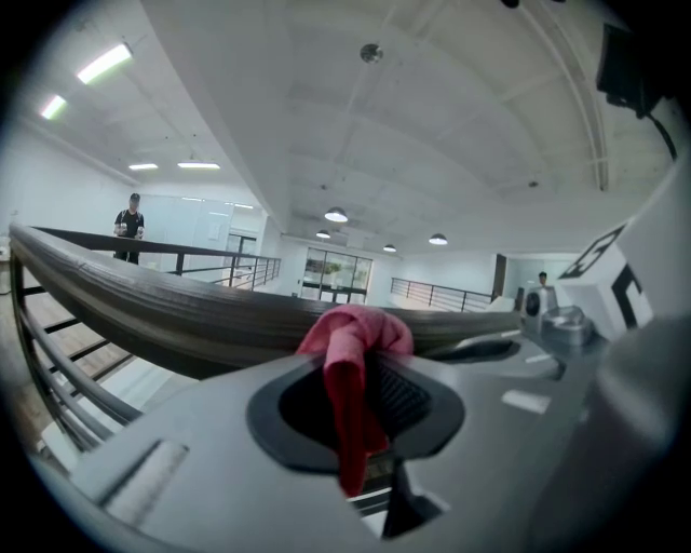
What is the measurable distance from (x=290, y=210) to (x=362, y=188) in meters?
3.522

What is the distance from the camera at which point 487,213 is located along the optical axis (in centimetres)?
368.9

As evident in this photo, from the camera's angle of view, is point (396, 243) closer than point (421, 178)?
No

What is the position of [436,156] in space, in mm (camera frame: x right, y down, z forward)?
(1866, -2327, 2737)

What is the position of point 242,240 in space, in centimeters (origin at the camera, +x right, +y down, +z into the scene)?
(-490.4, -128.4, 680.1)

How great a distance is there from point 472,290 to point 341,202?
526.3cm

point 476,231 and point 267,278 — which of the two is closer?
point 476,231

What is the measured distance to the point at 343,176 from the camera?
403.9 centimetres

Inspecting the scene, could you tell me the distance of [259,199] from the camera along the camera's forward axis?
282.6 centimetres

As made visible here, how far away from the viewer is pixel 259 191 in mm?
2467

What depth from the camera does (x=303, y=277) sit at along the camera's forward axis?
297.97 inches

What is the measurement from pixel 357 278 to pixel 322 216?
11.954ft

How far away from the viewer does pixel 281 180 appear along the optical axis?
11.624 ft

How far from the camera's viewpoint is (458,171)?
2.937 m

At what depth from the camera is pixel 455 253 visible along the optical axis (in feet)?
17.329

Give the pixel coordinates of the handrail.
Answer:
[162,308]

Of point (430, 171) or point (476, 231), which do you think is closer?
point (430, 171)

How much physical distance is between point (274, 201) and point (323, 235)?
2.683 metres

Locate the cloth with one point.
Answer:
(353, 356)
